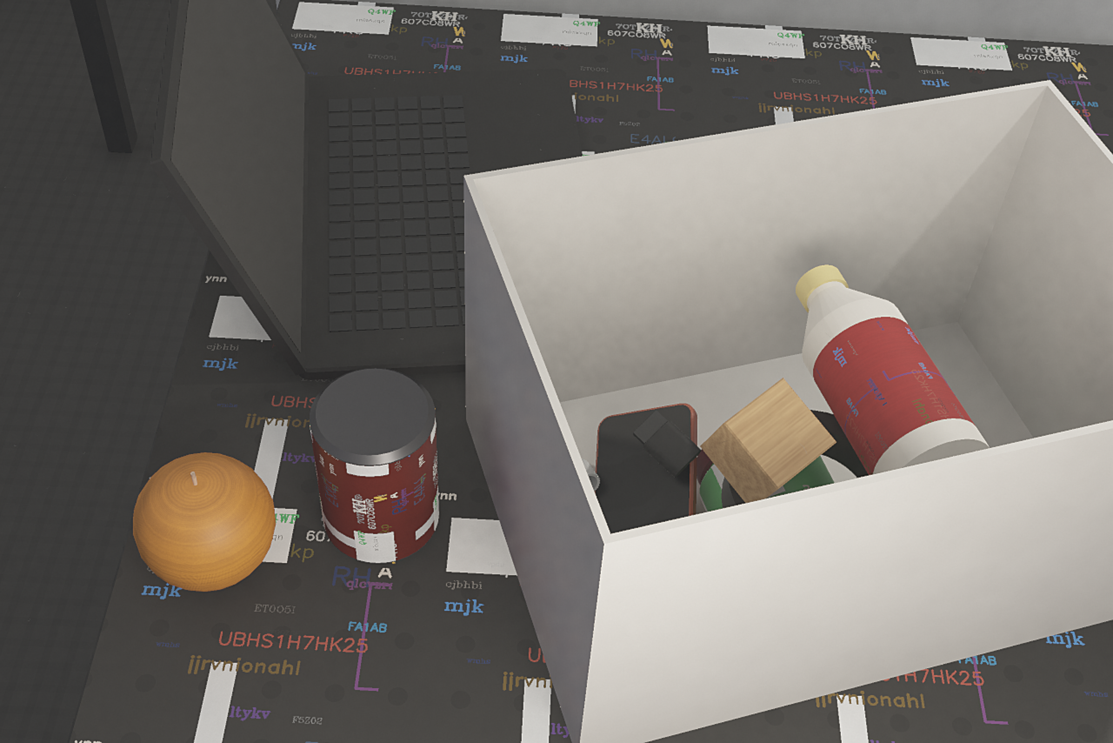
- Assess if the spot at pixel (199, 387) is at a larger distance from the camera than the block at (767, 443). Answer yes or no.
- yes
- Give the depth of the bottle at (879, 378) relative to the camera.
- 30.7 inches
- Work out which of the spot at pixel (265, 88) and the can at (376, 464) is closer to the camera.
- the can at (376, 464)
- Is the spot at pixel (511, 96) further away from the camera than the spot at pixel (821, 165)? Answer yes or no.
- yes
